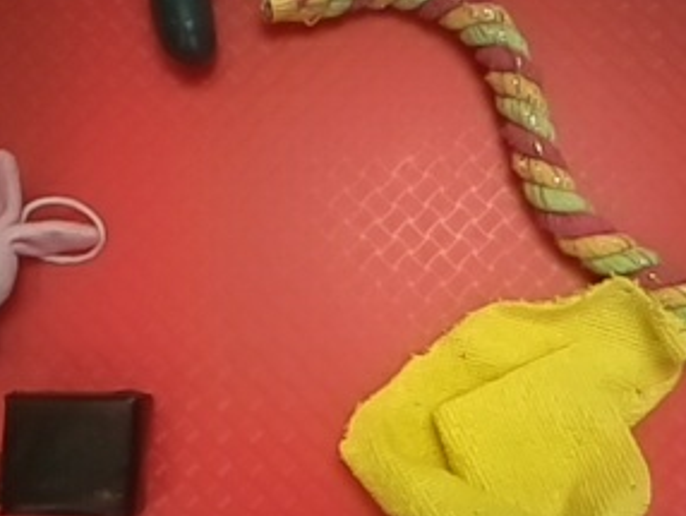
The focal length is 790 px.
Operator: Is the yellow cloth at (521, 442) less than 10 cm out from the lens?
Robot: No
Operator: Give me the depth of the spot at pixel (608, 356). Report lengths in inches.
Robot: Approx. 10.6 in
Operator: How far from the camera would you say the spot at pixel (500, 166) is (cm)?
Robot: Approx. 29.6 cm
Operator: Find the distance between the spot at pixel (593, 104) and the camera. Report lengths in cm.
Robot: Approx. 29.9 cm
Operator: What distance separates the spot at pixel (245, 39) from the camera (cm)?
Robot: Approx. 31.1 cm
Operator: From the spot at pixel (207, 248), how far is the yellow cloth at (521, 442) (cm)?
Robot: Approx. 13.3 cm
